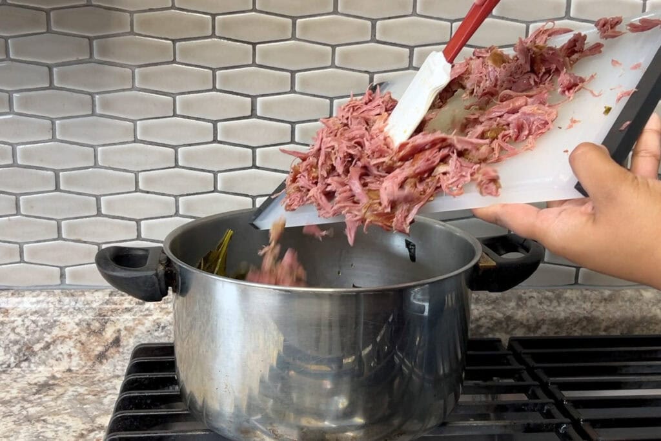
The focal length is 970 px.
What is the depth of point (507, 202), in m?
0.756
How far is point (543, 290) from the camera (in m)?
1.036
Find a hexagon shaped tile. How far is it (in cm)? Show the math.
Position in the image: (49, 48)
Opposite edges: (9, 48), (88, 48)
Apparent size = 88 - 9 = 79 px
Real size ≈ 7.8 cm
Depth = focal length × real size / apparent size = 970 × 7.8 / 79 = 95.8 cm
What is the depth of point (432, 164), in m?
0.772
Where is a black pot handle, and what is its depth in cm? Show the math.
Position in the image: (135, 271)
Opposite edges: (95, 256), (168, 283)
Apparent size = √((168 - 95)² + (283 - 256)²) = 78 px
Real size ≈ 6.4 cm
Depth = focal length × real size / apparent size = 970 × 6.4 / 78 = 79.6 cm
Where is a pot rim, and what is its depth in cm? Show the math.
Position in the image: (324, 290)
Opposite edges: (165, 253), (472, 266)
Apparent size = √((472 - 165)² + (266 - 253)²) = 307 px
Real size ≈ 23.9 cm
Depth = focal length × real size / apparent size = 970 × 23.9 / 307 = 75.5 cm
